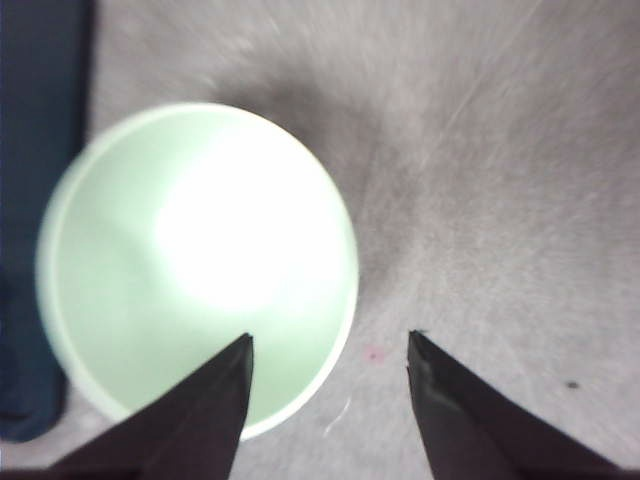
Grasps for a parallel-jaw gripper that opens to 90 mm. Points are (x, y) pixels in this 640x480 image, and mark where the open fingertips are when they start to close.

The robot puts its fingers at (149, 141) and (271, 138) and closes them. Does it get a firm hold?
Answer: No

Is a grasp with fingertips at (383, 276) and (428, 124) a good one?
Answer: No

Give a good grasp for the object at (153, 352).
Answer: [[91, 138], [180, 223]]

